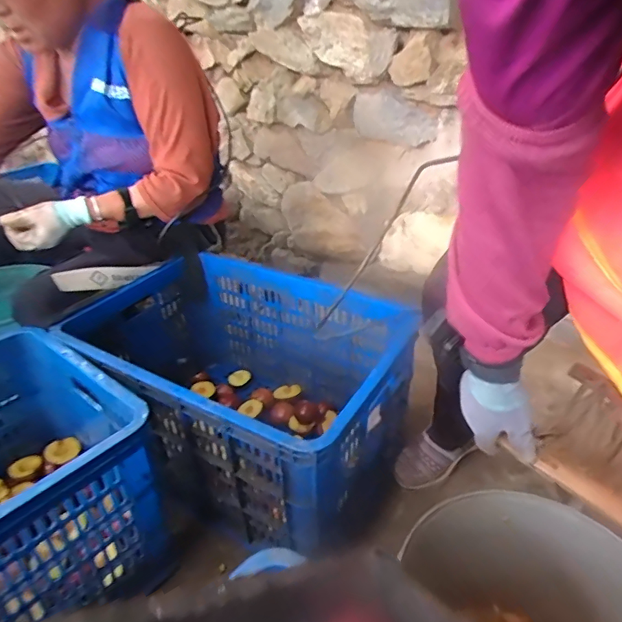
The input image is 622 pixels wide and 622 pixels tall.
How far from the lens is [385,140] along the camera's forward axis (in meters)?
1.21

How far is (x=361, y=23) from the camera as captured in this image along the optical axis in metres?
1.11

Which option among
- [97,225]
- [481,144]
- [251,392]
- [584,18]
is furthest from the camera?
[251,392]

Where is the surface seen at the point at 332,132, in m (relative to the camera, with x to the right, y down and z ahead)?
(0.057, -0.468, 1.248)

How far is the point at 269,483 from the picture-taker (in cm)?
65.0

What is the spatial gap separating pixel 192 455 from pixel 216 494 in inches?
3.10

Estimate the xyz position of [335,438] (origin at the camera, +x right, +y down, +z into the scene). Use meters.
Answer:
(0.029, 0.155, 0.577)

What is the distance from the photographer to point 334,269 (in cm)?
146.7

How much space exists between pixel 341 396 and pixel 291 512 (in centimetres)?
38.0

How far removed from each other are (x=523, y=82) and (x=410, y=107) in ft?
3.20

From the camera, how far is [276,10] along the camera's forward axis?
120.0 cm

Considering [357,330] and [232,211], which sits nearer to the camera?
[357,330]

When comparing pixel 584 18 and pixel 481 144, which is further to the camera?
pixel 481 144

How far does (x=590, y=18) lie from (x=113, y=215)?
859 mm

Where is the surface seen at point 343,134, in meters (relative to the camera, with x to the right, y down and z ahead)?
(0.085, -0.461, 1.242)

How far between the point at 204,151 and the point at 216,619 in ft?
2.71

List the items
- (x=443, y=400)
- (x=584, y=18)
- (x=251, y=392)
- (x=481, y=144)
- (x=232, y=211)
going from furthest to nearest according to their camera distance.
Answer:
(x=232, y=211), (x=251, y=392), (x=443, y=400), (x=481, y=144), (x=584, y=18)

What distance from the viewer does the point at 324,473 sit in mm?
595

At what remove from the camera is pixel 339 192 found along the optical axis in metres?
1.30

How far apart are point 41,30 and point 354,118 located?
2.340 feet

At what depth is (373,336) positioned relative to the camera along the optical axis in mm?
889

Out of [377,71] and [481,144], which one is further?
[377,71]

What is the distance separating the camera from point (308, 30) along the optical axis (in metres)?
1.16
